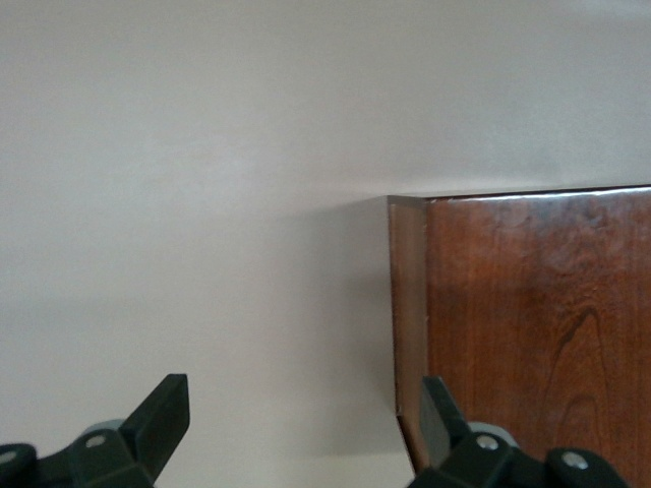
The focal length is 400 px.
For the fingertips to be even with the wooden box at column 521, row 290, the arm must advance 8.3 in.
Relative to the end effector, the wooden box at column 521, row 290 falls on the right.
